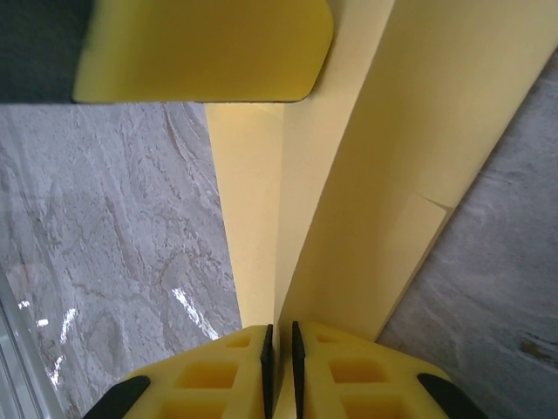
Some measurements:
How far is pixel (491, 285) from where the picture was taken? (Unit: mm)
about 69 millimetres
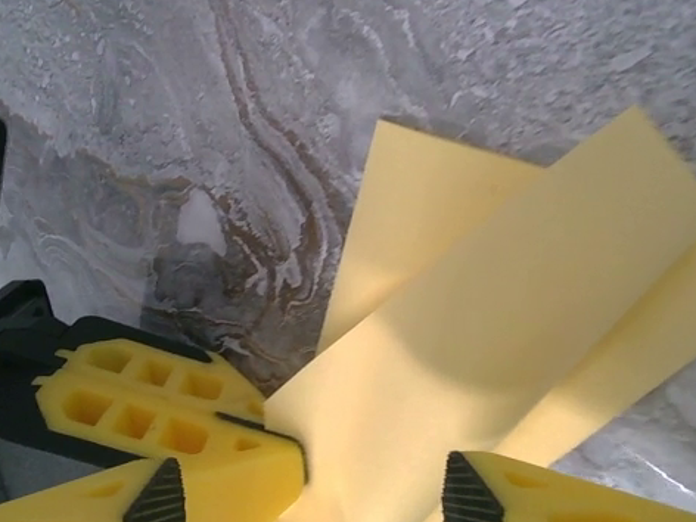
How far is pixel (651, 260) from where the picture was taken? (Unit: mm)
about 95 millimetres
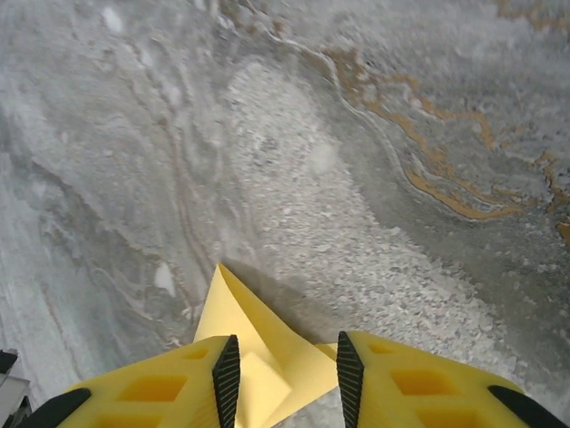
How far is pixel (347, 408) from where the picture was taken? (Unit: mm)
about 87 millimetres
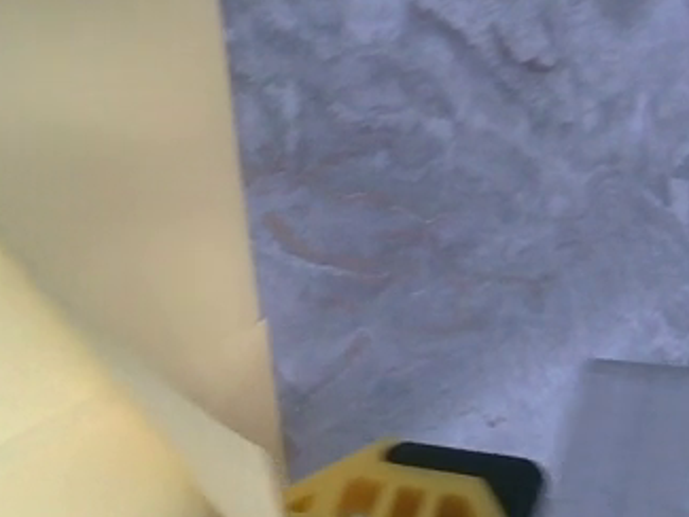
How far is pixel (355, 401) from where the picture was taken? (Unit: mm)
about 234 millimetres
